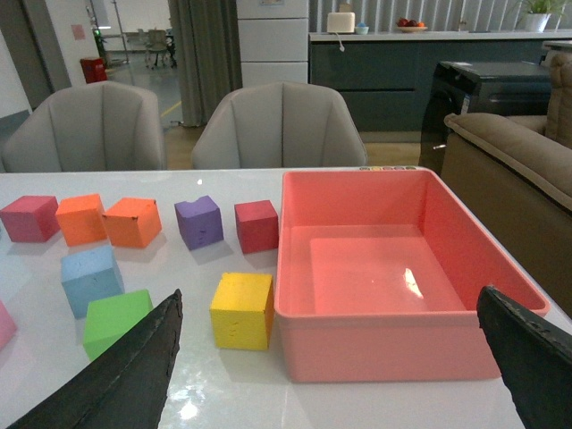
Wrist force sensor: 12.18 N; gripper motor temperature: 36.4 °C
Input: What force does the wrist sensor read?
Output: 12.18 N
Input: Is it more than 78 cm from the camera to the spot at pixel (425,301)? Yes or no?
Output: no
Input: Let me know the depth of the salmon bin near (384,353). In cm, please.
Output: 34.0 cm
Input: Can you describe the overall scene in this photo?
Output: A robot gripper's dark fingers reach in over a pale table in an indoor room. Several colorful blocks and an open plastic container are on the table. Gray chairs, a brown couch and a counter with cabinets are in the background.
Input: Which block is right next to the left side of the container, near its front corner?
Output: The yellow block is right next to the container's front left corner.
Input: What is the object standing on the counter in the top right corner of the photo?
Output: A potted plant
